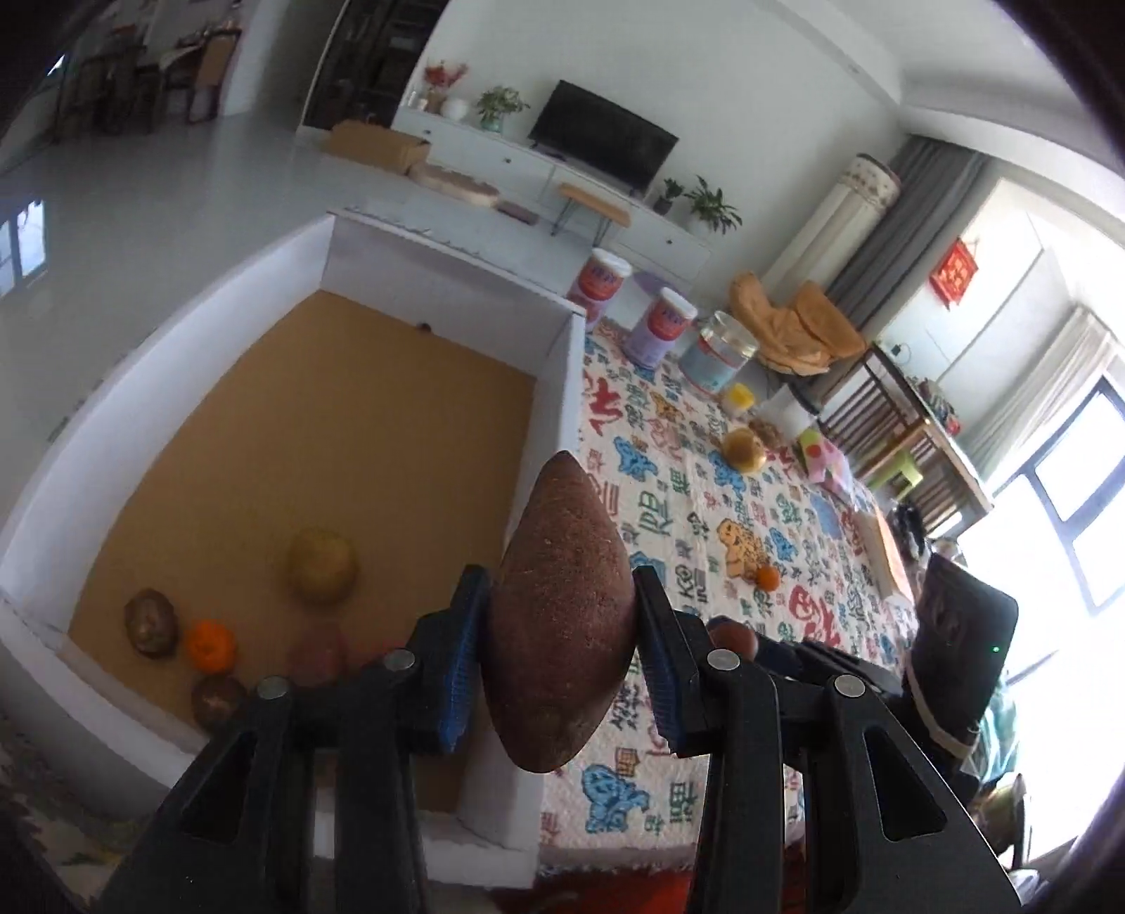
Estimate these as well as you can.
Q: Would choosing the reddish-brown sweet potato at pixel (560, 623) be an error if the request was for whichever of the reddish-brown sweet potato and the small orange at pixel (212, 649) is further right in the image?
A: no
Q: Suppose something hits the reddish-brown sweet potato on the side opposite the small orange at pixel (212, 649). Does the reddish-brown sweet potato move left or right in the image?
A: left
Q: A list sorted from nearest to farthest from the camera puts the small orange at pixel (212, 649) before the reddish-brown sweet potato. Is that order correct or wrong?
A: wrong
Q: If a sensor reports each object's distance from the lens in meters, which reading would be higher, the reddish-brown sweet potato or the small orange at pixel (212, 649)?
A: the small orange
